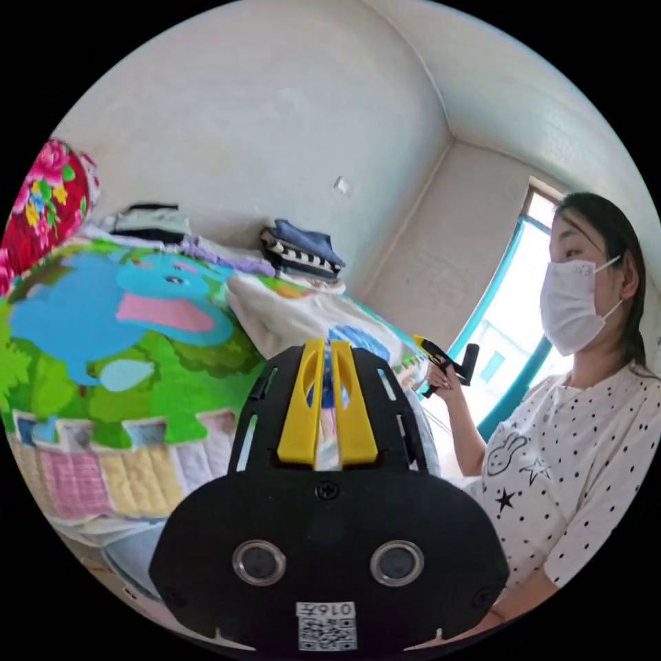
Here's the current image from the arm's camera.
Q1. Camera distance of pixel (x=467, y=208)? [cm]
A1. 165.4 centimetres

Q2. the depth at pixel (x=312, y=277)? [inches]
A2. 45.0 inches

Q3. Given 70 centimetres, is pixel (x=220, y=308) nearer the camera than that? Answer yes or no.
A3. yes

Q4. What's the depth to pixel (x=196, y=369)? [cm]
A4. 23.5 centimetres

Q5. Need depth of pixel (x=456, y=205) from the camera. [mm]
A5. 1725 millimetres

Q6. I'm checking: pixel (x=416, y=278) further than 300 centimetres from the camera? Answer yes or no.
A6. no

